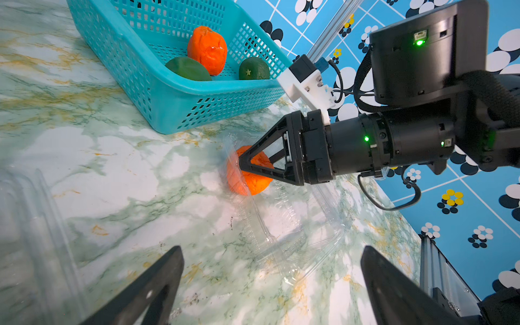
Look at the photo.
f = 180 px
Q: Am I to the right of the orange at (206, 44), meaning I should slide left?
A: yes
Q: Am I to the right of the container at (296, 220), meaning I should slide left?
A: no
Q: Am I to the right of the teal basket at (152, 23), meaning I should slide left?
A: yes
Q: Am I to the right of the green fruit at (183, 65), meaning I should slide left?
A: yes
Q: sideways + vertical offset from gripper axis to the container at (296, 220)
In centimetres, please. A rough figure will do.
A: To center the container at (296, 220) on the tool axis, the gripper moves 5 cm to the right and 14 cm down.
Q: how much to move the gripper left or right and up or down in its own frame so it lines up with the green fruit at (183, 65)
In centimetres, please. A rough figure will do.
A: In gripper coordinates, pointing the fingers straight at the green fruit at (183, 65) calls for a shift of 11 cm to the left and 8 cm up.
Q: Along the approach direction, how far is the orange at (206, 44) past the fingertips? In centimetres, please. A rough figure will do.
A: Close to 32 cm.
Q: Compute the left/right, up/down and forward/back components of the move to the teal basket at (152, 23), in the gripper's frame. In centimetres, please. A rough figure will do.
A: Move the gripper 21 cm to the left, 13 cm up and 32 cm forward.
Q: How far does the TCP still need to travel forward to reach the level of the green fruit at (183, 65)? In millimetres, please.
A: It's 198 mm.
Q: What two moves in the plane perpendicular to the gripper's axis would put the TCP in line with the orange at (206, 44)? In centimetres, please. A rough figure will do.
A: The alignment correction needed for the orange at (206, 44) in the gripper frame is 11 cm to the left and 10 cm up.
